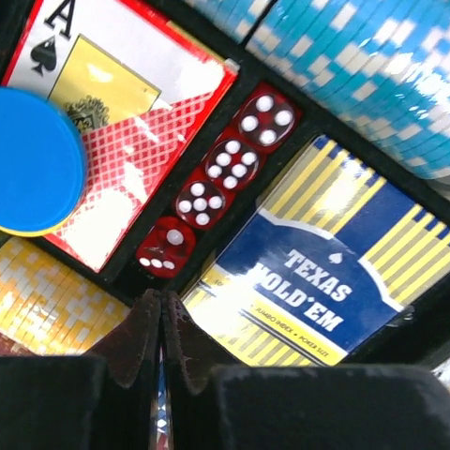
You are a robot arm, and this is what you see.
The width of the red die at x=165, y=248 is 2 cm.
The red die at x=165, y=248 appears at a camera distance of 15 cm.
